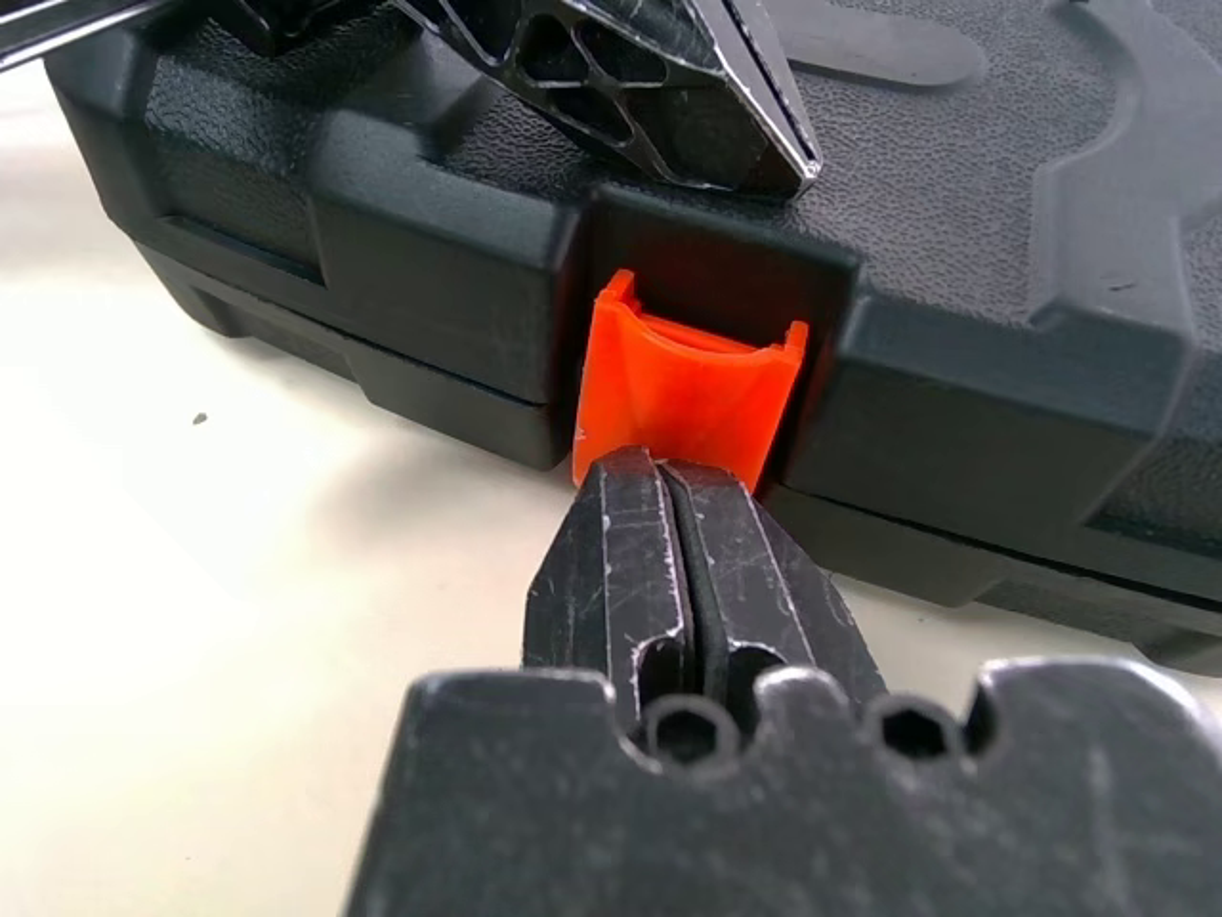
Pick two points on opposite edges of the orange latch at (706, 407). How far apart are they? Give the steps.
Real size ≈ 2.7 cm
Edge pixels: (585, 372), (776, 428)
Size in pixels = √((776 − 585)² + (428 − 372)²) = 199 px
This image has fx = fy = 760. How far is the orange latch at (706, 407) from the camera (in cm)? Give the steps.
Distance = focal length × real size / size in pixels = 760 × 2.7 / 199 = 10.3 cm
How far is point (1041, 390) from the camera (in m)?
0.08
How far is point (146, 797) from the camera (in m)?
0.11
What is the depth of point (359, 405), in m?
0.15
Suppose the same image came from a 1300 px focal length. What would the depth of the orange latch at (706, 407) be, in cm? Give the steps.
Distance = focal length × real size / size in pixels = 1300 × 2.7 / 199 = 17.6 cm
